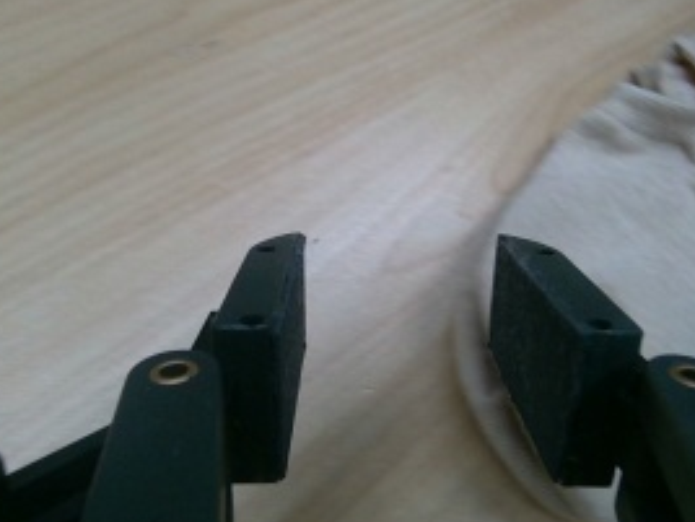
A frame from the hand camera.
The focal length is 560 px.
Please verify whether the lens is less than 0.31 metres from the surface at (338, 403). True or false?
True

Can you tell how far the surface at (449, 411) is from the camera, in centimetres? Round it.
14 centimetres.

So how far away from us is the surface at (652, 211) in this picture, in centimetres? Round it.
Roughly 16 centimetres from the viewpoint.

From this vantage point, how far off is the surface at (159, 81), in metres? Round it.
Close to 0.19 metres.

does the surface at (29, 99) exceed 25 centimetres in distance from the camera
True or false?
False

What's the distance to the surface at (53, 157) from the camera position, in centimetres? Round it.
Maybe 17 centimetres.

